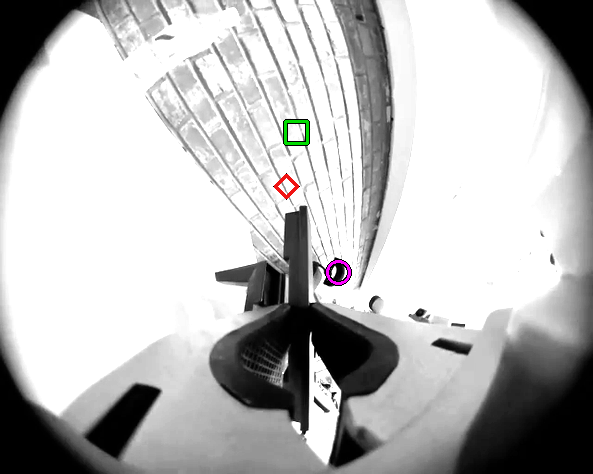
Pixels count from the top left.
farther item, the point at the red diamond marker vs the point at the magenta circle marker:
the point at the magenta circle marker
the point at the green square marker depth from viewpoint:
357 mm
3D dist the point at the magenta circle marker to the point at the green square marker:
692 mm
